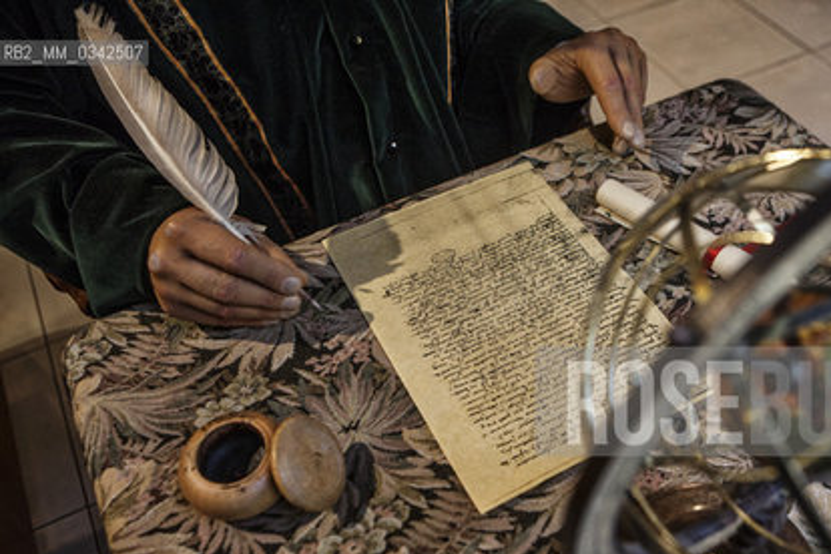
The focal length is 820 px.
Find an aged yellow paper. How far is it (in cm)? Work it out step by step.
Location: (480, 322)
Endpoints: (456, 189), (516, 494)
Apparent size = √((516 - 456)² + (494 - 189)²) = 311 px
Actual size ≈ 22.0 cm
Depth = focal length · actual size / apparent size = 820 · 22.0 / 311 = 58.0 cm
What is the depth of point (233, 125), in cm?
74.4
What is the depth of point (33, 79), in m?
0.671
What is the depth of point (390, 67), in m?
0.771
